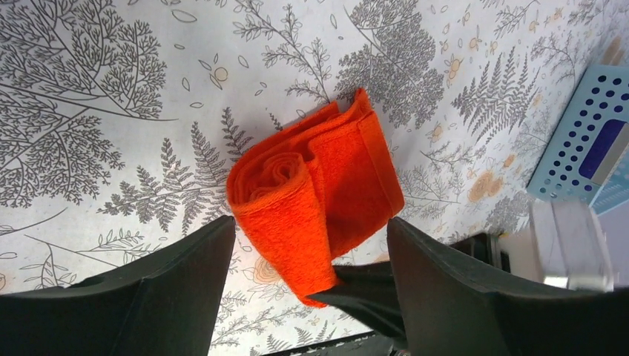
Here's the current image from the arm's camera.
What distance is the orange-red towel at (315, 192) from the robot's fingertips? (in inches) That's about 1.9 inches.
